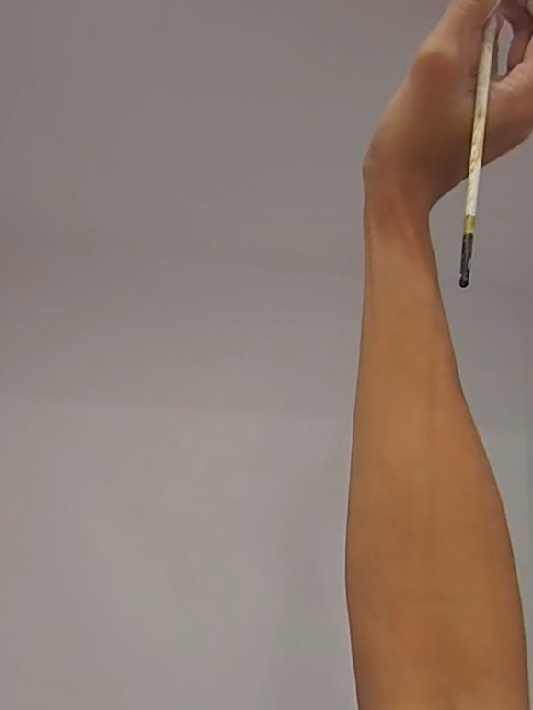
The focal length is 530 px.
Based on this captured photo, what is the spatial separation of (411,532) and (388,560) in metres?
0.017

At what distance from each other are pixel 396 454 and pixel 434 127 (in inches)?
6.55

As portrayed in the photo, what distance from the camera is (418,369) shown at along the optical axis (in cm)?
26.1

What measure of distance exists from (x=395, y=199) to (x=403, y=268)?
39mm

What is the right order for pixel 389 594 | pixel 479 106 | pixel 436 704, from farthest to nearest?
pixel 479 106
pixel 389 594
pixel 436 704

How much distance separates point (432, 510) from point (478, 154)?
6.91 inches

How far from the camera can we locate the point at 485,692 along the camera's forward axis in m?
0.204

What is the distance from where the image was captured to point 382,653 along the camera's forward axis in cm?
23.1

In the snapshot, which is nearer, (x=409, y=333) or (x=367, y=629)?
(x=367, y=629)

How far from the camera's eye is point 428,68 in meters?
0.259

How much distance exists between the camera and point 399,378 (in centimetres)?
26.2

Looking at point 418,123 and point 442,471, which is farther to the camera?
point 418,123

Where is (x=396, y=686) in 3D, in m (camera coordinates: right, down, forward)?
(0.056, 0.142, 0.222)

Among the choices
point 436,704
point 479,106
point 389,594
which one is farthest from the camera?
point 479,106

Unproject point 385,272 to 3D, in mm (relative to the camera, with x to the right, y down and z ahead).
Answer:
(65, -45, 285)

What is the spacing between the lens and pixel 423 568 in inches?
9.12

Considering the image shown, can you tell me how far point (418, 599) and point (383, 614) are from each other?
0.060ft

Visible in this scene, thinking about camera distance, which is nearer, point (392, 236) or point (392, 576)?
point (392, 576)

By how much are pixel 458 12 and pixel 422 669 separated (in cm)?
30.3

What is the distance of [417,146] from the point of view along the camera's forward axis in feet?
0.897

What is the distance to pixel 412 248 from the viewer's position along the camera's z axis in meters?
0.280

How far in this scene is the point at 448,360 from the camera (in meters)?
0.264

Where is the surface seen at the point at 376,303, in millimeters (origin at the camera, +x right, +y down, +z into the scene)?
(60, -28, 285)
